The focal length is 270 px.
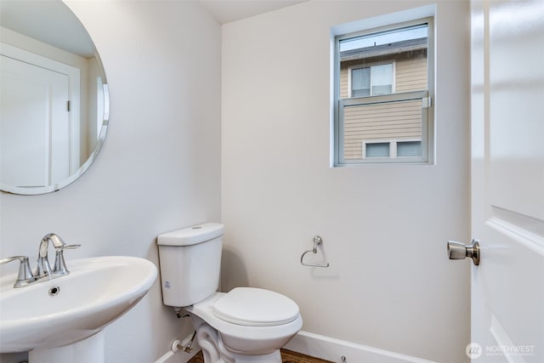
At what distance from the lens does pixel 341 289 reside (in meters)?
1.67

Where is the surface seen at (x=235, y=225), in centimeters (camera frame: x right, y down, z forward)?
(-26, 32, 197)

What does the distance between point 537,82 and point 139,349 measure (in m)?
1.70

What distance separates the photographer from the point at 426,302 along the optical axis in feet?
4.88

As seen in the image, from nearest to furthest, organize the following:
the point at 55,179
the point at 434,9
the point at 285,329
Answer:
the point at 55,179 < the point at 285,329 < the point at 434,9

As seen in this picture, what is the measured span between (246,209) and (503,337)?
1.57 metres

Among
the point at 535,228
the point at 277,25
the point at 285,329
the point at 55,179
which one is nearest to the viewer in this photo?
the point at 535,228

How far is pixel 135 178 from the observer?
52.6 inches

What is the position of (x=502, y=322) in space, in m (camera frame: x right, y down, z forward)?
(0.41, 0.25, 0.49)

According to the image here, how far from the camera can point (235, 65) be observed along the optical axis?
1.97 meters

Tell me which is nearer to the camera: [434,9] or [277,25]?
[434,9]

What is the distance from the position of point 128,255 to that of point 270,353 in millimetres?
843

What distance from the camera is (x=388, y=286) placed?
157cm

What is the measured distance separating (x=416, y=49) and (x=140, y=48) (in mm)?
1595

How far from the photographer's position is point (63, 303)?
89 cm

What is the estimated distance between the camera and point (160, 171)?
1473mm

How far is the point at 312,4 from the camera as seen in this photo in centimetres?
174

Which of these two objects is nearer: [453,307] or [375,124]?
[453,307]

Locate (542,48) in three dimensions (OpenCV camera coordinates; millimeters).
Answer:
(351, -172, 351)

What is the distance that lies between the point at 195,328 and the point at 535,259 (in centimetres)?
154

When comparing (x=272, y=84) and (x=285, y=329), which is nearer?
(x=285, y=329)

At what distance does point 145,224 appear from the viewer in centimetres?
138

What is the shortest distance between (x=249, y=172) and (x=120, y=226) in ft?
2.98
